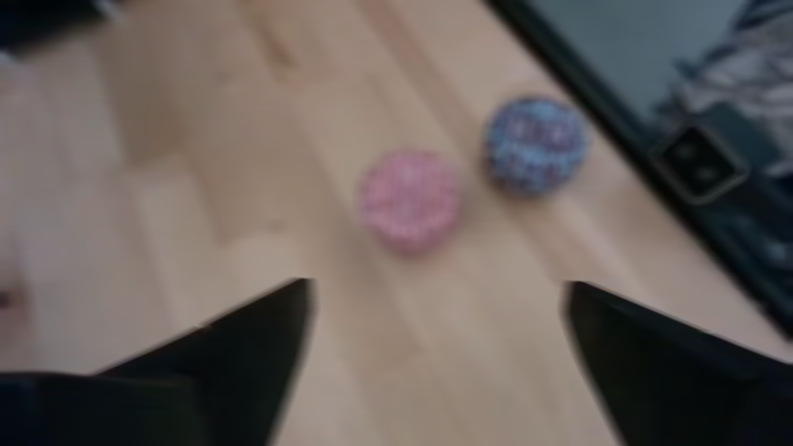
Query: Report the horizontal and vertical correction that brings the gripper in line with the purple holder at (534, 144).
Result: Just 2.9 inches to the right and 0.7 inches up.
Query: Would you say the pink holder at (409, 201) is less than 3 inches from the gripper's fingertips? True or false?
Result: False
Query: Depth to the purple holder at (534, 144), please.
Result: That's 9.7 inches.
